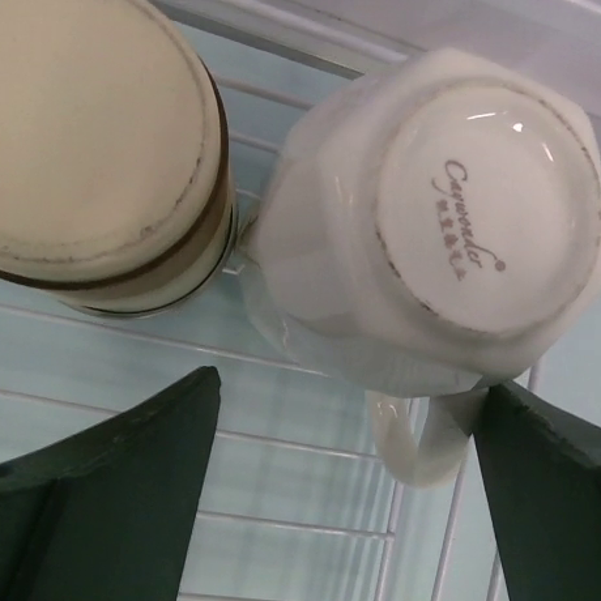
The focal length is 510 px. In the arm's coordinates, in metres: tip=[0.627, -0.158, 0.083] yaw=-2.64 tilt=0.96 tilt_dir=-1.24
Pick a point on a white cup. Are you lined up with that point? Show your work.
White cup: at (429, 241)
Where the gripper would land if lowered straight down: (341, 378)
Error right in the image ≈ 0.001 m
Error up in the image ≈ 0.026 m
Image right, in the arm's axes = (cos(yaw), sin(yaw)) = (cos(-2.64), sin(-2.64)) = (-0.877, -0.481)
Image up, in the arm's axes = (-sin(yaw), cos(yaw)) = (0.481, -0.877)
Move = error right × image right + error up × image up = 0.001 × (-0.877, -0.481) + 0.026 × (0.481, -0.877) = (0.012, -0.023) m
Goal = tip + move = (0.627, -0.158) + (0.012, -0.023) = (0.639, -0.181) m
Distance to move = √(0.012² + (-0.023)²) = 0.026 m
Lined up (within 0.02 m)? 0.026 ≥ 0.02, so no
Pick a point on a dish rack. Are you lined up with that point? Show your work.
Dish rack: at (310, 538)
Where the gripper would land if lowered straight down: (341, 378)
Error right in the image ≈ 0.000 m
Error up in the image ≈ -0.070 m
Image right, in the arm's axes = (cos(yaw), sin(yaw)) = (cos(-2.64), sin(-2.64)) = (-0.877, -0.481)
Image up, in the arm's axes = (-sin(yaw), cos(yaw)) = (0.481, -0.877)
Move = error right × image right + error up × image up = 0.000 × (-0.877, -0.481) + (-0.070) × (0.481, -0.877) = (-0.034, 0.061) m
Goal = tip + move = (0.627, -0.158) + (-0.034, 0.061) = (0.593, -0.097) m
Distance to move = √((-0.034)² + 0.061²) = 0.070 m
Lined up (within 0.02 m)? 0.070 ≥ 0.02, so no
